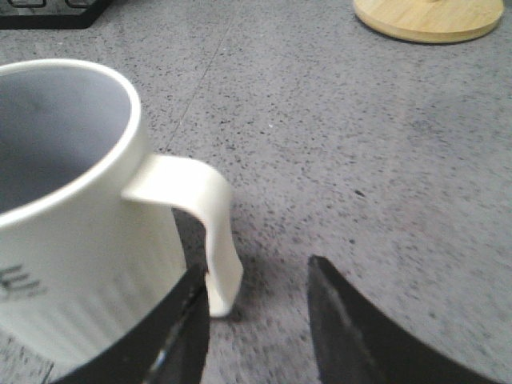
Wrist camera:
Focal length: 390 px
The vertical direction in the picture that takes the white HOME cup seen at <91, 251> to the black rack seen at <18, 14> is up.
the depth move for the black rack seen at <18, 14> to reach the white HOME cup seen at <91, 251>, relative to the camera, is closer
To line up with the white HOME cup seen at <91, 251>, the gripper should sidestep left.
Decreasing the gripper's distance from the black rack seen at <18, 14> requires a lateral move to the left.
